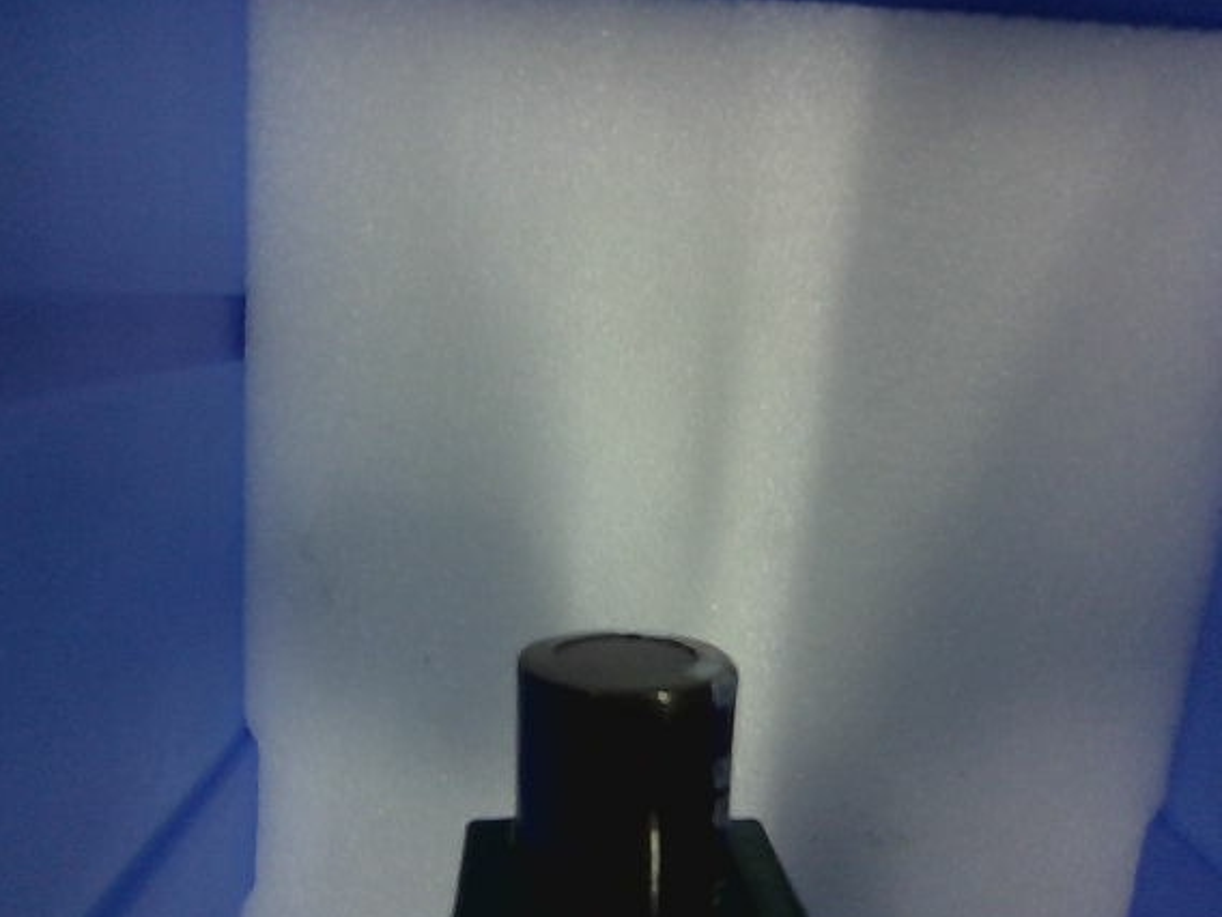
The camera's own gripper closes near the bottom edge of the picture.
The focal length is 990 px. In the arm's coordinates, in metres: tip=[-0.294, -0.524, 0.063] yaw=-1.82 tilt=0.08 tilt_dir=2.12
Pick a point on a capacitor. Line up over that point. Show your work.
Capacitor: at (624, 814)
Going straight down, the gripper lands at: (610, 747)
Gap right in the image: about 0.001 m
Gap up in the image: about 0.028 m (as if seen from straight overhead; perspective puts the point's pixel below the landing spot)
Image right, in the arm's axes = (cos(yaw), sin(yaw)) = (cos(-1.82), sin(-1.82)) = (-0.247, -0.969)
Image up, in the arm's axes = (-sin(yaw), cos(yaw)) = (0.969, -0.247)
Move = gap right * image right + gap up * image up = 0.001 * (-0.247, -0.969) + 0.028 * (0.969, -0.247) = (0.027, -0.008) m
New position = tip + move = (-0.294, -0.524) + (0.027, -0.008) = (-0.267, -0.532) m
Length of the move = sqrt(0.027^2 + (-0.008)^2) = 0.028 m
Already lined up (within 0.02 m)? 0.028 >= 0.02, so no
